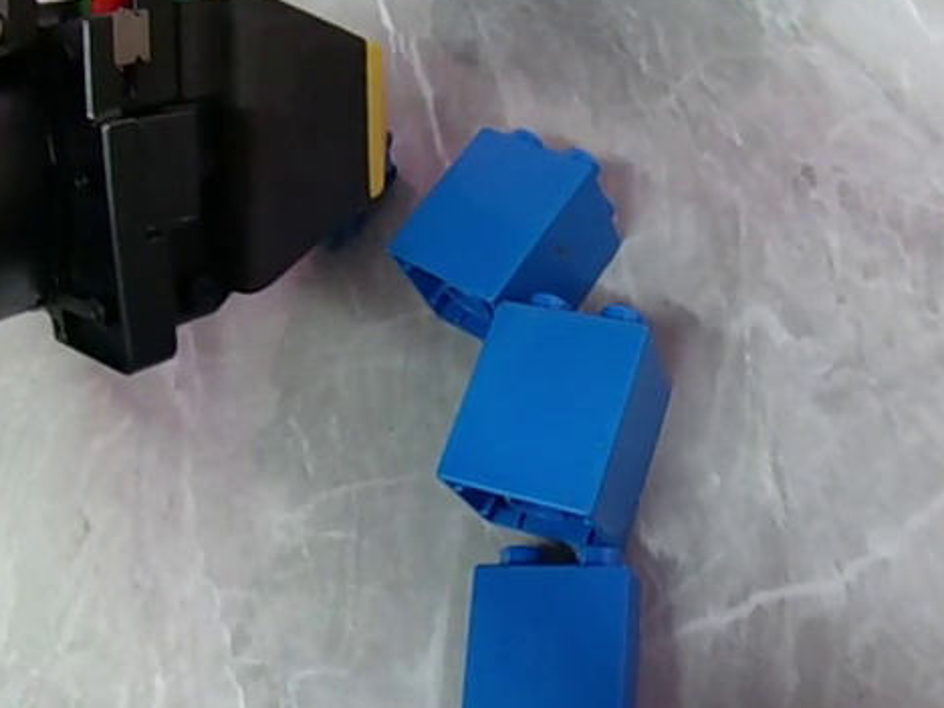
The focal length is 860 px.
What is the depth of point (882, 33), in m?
0.201
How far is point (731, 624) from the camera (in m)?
0.163
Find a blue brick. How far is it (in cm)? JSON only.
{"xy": [515, 224], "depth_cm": 17.5}
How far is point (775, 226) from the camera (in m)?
0.191
